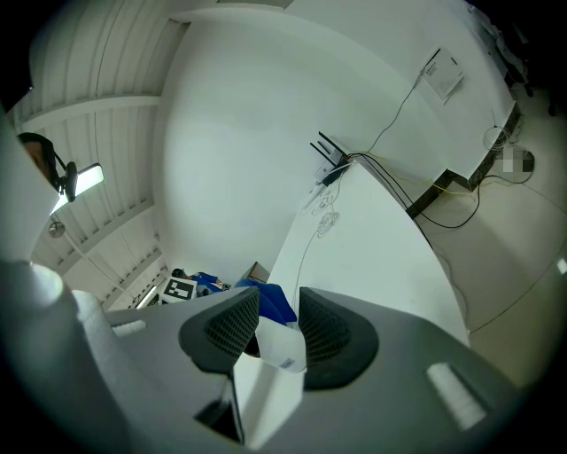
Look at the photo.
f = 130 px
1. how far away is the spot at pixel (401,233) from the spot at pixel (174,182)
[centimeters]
192.9 cm
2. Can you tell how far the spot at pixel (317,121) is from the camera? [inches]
27.8 in
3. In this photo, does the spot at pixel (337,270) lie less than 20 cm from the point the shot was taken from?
no
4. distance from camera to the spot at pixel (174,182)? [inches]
51.9 in
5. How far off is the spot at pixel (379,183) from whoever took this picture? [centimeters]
28.8 cm
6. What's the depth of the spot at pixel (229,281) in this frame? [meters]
2.118 m
